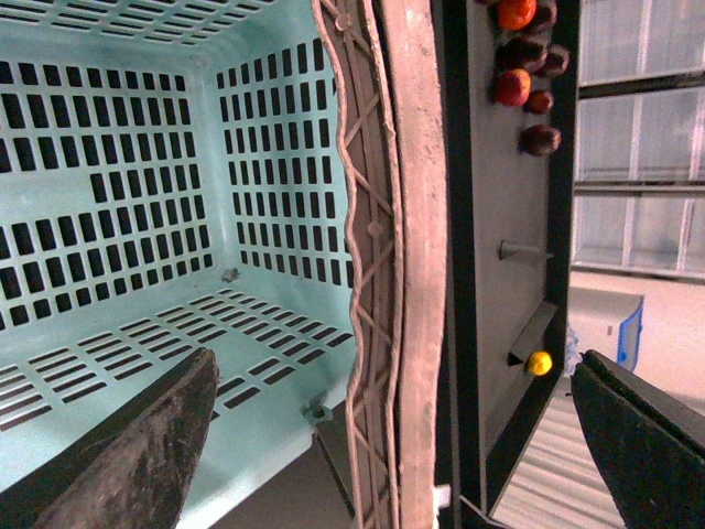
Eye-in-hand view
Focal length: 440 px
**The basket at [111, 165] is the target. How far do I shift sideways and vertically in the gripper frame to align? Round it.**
It's 0.19 m to the left and 0.03 m down in the gripper's frame.

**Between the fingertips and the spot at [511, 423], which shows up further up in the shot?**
The fingertips are further up in the shot.

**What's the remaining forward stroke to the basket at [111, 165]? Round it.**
It's 0.25 m.

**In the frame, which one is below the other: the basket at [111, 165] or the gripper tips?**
In the frame, the gripper tips are below the basket at [111, 165].

